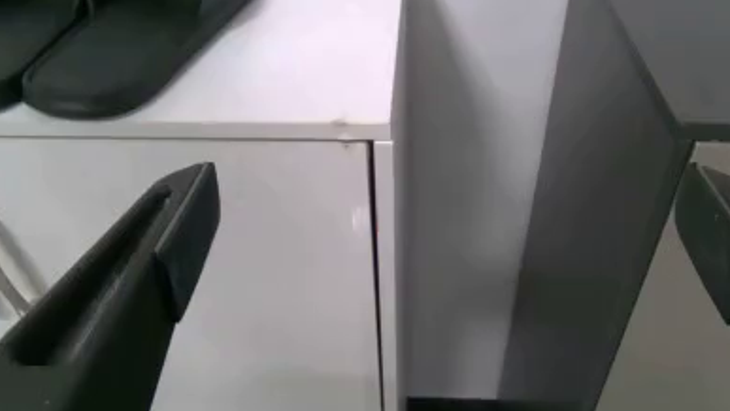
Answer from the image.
What's the distance to point (x=466, y=16) from the camera position? (in centimetres) Format: JSON Answer: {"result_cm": 67.1}
Estimate how far from the lens point (x=6, y=117) is. (in centimetres) Format: JSON Answer: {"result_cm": 40.2}
how far is it point (x=100, y=217) to point (x=476, y=2)
(in centimetres) Format: JSON Answer: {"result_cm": 43.3}
Could you estimate how far point (x=100, y=217) is from the camera? (in centimetres) Format: JSON Answer: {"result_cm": 45.8}
Estimate the true distance between point (x=6, y=149) and point (x=6, y=117). (in centimetres) Format: JSON Answer: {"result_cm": 2.7}
Which is closest to the camera between point (x=6, y=381) and point (x=476, y=2)? Format: JSON Answer: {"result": "point (x=6, y=381)"}
